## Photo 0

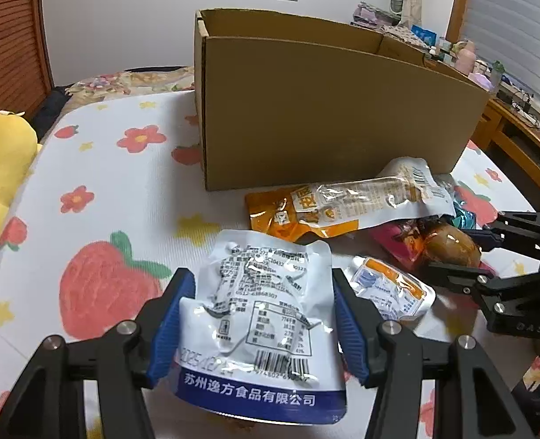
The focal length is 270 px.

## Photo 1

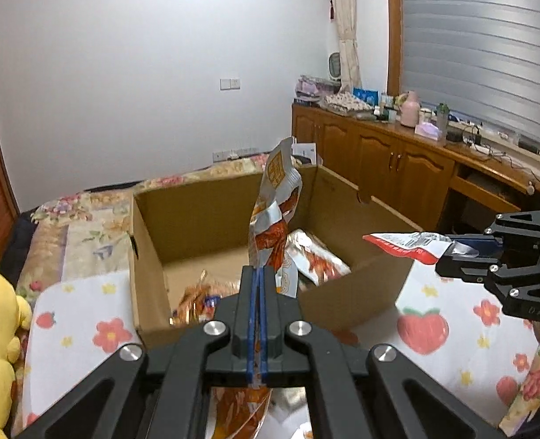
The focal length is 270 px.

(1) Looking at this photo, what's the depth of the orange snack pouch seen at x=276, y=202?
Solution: 0.131 m
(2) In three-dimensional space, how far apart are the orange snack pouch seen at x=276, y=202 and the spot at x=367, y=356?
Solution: 0.083 m
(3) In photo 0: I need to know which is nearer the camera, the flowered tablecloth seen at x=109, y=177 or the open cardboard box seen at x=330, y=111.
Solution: the open cardboard box
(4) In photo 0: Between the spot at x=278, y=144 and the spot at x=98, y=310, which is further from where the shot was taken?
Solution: the spot at x=278, y=144
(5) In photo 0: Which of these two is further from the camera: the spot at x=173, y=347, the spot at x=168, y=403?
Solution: the spot at x=168, y=403
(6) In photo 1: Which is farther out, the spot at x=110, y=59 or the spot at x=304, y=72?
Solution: the spot at x=304, y=72
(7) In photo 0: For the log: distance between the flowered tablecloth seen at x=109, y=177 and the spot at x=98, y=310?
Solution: 0.131 m
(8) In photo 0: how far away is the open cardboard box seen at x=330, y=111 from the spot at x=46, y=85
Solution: 1.176 m
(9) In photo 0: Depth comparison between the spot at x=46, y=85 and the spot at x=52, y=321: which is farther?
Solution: the spot at x=46, y=85
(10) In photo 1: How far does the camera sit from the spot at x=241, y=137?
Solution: 2.218 m
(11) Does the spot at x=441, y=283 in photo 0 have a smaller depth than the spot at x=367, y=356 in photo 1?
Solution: no
